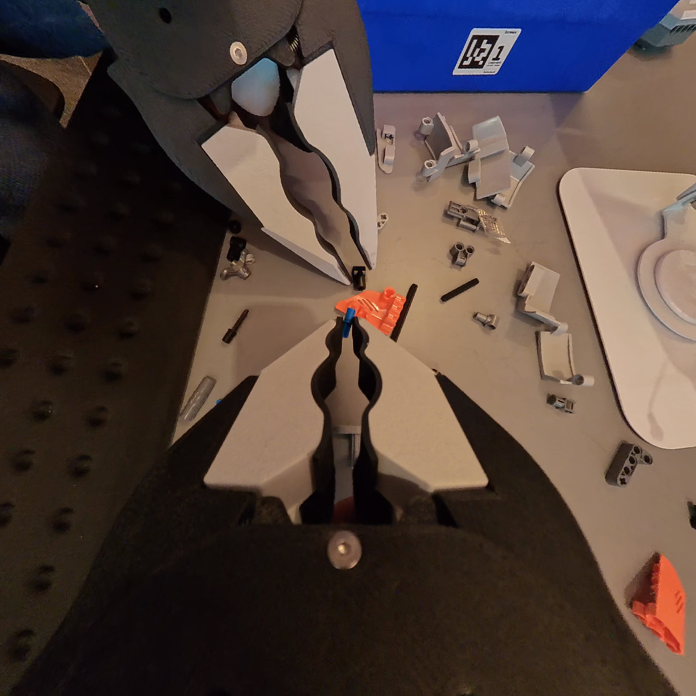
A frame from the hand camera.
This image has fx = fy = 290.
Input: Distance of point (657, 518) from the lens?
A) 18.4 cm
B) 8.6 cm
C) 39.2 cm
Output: A
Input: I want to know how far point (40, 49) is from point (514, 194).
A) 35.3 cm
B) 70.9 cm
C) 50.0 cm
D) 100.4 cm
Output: A
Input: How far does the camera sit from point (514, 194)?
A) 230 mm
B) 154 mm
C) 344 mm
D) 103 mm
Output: A
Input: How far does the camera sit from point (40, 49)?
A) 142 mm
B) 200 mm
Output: B
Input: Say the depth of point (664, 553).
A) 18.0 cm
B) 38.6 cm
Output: A
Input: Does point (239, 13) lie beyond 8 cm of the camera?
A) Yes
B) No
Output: A
